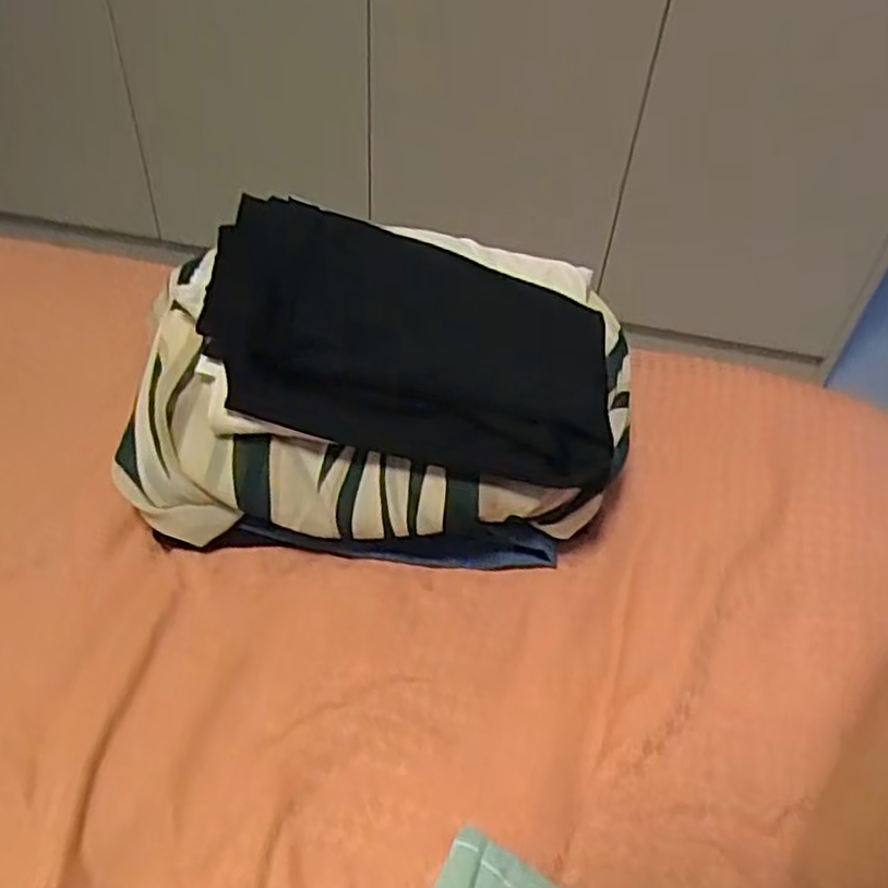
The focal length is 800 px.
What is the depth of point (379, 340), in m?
0.48
